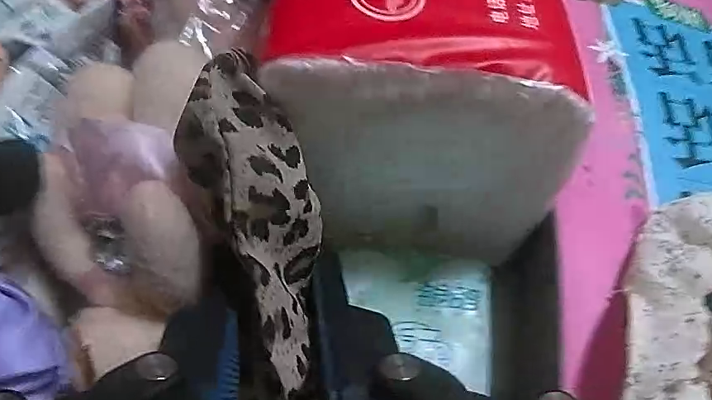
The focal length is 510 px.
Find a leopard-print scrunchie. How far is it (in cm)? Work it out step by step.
Pixel: (234, 142)
Opposite edges: (206, 65), (309, 339)
Apparent size = √((309 − 206)² + (339 − 65)²) = 293 px
Real size ≈ 5.8 cm
Distance = focal length × real size / apparent size = 510 × 5.8 / 293 = 10.1 cm
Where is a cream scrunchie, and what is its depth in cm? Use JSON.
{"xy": [685, 373], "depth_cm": 9.6}
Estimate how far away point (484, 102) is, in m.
0.093
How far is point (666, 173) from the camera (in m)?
0.161
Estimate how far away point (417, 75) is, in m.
0.092
